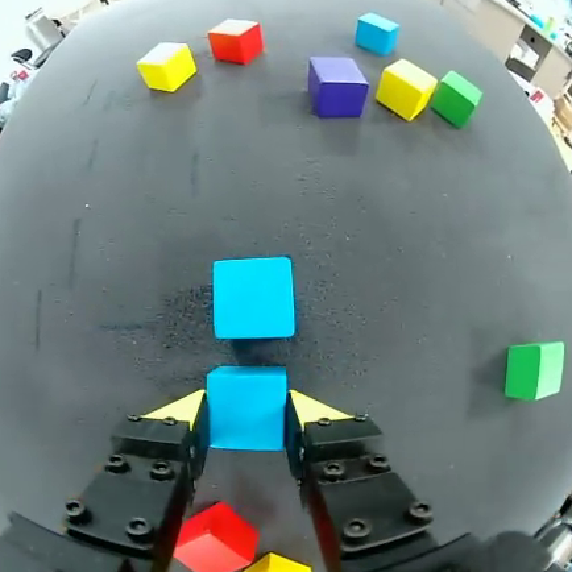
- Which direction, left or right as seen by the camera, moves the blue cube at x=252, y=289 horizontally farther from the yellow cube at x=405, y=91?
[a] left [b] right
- a
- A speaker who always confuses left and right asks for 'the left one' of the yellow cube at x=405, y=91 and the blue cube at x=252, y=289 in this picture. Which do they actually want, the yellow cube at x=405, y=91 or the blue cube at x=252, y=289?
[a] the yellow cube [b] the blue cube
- a
